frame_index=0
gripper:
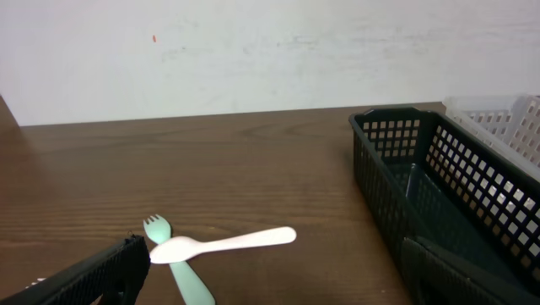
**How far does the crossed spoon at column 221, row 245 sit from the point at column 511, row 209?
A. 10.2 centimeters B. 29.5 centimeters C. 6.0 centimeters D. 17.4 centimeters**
B. 29.5 centimeters

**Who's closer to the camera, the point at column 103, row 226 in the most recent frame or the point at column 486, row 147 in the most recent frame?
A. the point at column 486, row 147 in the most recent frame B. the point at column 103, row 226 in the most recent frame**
A. the point at column 486, row 147 in the most recent frame

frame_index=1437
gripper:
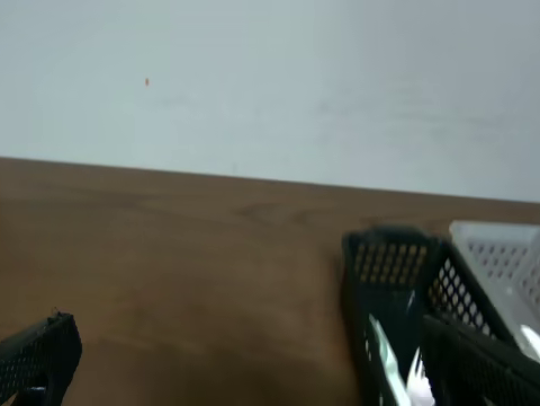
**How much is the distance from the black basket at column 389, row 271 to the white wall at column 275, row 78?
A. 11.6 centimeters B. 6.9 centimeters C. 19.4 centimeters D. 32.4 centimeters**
D. 32.4 centimeters

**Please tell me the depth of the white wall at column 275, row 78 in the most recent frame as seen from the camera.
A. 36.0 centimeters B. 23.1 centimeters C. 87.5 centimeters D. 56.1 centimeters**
D. 56.1 centimeters

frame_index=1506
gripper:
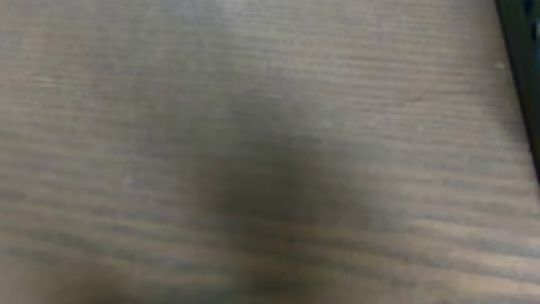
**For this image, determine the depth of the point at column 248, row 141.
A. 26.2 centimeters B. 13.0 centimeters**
A. 26.2 centimeters

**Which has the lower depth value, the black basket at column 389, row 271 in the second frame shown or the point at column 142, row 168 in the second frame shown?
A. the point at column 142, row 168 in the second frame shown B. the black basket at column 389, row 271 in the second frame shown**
B. the black basket at column 389, row 271 in the second frame shown

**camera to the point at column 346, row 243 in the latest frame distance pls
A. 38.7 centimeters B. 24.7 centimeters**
B. 24.7 centimeters

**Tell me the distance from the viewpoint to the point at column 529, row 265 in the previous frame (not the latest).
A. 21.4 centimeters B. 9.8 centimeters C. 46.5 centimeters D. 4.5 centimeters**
C. 46.5 centimeters

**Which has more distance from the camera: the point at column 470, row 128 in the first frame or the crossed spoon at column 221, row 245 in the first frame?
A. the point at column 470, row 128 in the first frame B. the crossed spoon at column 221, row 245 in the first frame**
A. the point at column 470, row 128 in the first frame

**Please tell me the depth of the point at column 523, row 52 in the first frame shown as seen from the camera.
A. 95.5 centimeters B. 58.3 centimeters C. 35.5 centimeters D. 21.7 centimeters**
B. 58.3 centimeters

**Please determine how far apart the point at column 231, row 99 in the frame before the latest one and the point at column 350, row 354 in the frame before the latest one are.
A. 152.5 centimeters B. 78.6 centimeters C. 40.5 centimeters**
C. 40.5 centimeters

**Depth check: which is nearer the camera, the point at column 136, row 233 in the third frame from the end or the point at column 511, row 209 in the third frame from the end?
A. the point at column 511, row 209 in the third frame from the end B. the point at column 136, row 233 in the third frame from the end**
A. the point at column 511, row 209 in the third frame from the end

